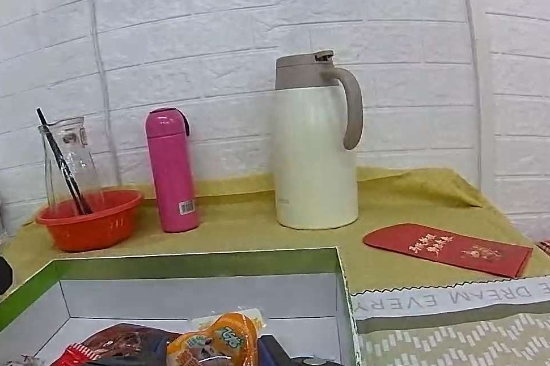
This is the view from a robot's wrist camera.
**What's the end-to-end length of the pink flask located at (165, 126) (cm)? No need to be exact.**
20 centimetres.

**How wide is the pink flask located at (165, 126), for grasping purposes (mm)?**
61 millimetres.

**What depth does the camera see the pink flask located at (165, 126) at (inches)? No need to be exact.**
25 inches.

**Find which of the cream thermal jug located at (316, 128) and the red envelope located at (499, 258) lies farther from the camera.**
The cream thermal jug.

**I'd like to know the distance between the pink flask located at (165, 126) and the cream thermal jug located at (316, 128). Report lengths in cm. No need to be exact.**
23 centimetres.

